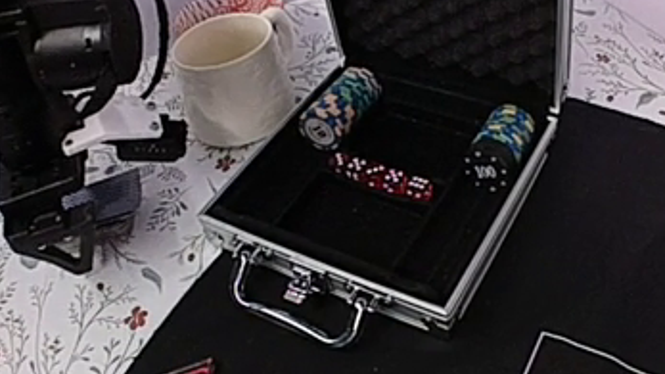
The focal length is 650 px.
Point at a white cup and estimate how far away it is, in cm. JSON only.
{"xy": [240, 71], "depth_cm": 50.0}
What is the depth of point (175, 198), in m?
0.519
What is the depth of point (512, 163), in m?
0.475
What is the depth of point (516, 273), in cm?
44.8
